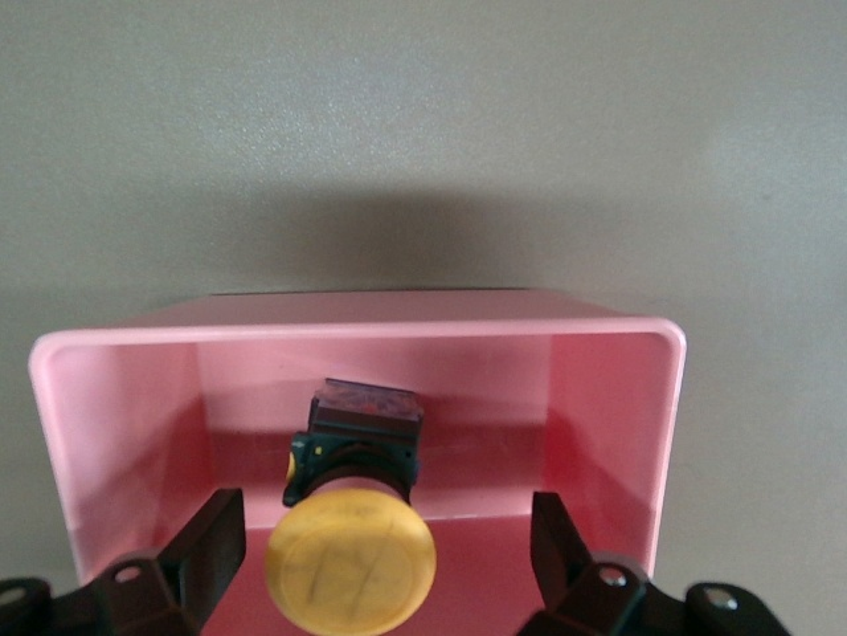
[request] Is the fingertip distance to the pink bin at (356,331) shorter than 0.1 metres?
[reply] yes
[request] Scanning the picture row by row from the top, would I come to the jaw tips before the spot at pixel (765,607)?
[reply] Yes.
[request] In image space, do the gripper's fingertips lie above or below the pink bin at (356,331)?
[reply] Below.
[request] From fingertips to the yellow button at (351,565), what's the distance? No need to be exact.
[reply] About 2 inches.
